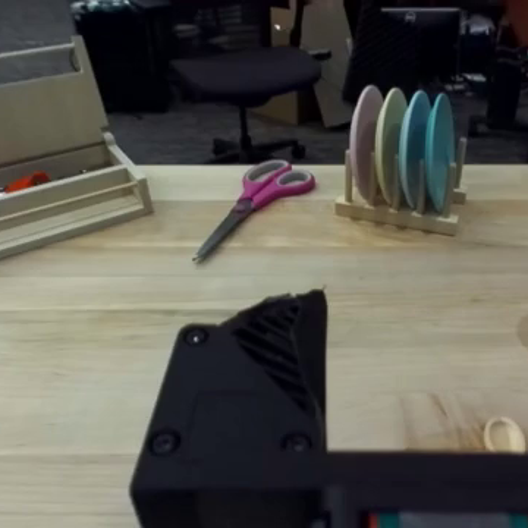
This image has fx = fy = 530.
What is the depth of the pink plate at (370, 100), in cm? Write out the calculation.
True size ≈ 10.2 cm
Edge pixels: (359, 191), (369, 85)
Apparent size = sqrt((369 - 359)^2 + (191 - 85)^2) = 106 px
Distance = focal length * true size / apparent size = 530 * 10.2 / 106 = 51.0 cm
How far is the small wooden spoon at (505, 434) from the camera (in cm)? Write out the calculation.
True size ≈ 2.5 cm
Edge pixels: (484, 434), (524, 434)
Apparent size = 524 - 484 = 40 px
Distance = focal length * true size / apparent size = 530 * 2.5 / 40 = 33.1 cm
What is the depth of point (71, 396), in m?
0.370
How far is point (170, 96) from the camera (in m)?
3.199
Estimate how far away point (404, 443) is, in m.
0.341
